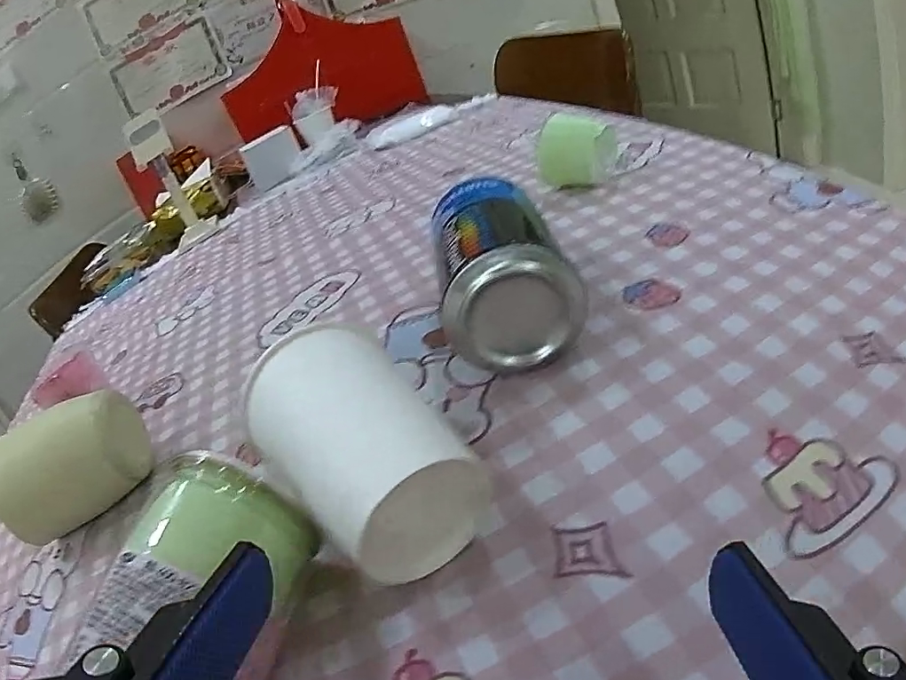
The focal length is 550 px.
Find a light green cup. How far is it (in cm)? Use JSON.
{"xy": [578, 149], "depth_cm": 37.1}
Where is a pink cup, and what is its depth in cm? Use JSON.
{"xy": [80, 374], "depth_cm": 33.5}
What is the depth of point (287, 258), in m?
0.50
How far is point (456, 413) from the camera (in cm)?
25.4
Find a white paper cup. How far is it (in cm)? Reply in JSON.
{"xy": [370, 462], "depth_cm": 16.4}
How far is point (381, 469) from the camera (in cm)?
16.1
